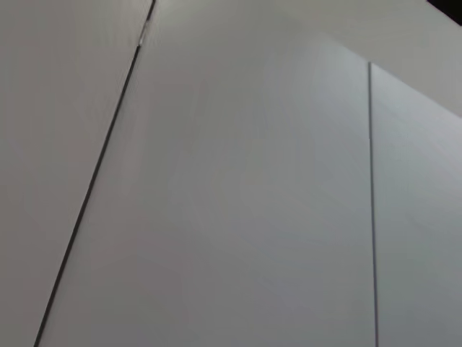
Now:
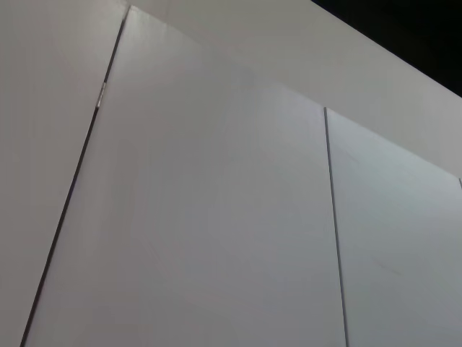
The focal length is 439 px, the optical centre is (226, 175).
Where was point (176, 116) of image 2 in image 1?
[217, 60]
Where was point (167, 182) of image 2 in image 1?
[205, 126]
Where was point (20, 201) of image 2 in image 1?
[64, 131]
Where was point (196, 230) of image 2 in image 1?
[232, 176]
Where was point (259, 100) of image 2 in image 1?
[302, 50]
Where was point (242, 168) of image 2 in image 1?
[280, 118]
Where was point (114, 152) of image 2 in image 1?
[154, 92]
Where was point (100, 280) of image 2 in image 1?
[138, 213]
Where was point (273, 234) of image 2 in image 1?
[308, 186]
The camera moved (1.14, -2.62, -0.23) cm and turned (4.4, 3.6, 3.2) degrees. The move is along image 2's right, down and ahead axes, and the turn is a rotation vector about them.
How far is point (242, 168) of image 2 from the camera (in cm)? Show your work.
In image 1: (280, 118)
Lens distortion: small
Corrected for the turn = (280, 118) rotated by (-4.4, -3.6, -3.2) degrees = (250, 150)
Shift in y = 150 − 168 = -18 px
Pixels from centre = 150 − 175 = -25 px
Depth = (focal length × move down − pixels from centre × move ahead) / shift = (439 × (-2.62) − (-25) × (-0.23)) / (-18) = (-1150.18 − 5.75) / (-18) = -1155.93 / (-18) = 64.2 cm
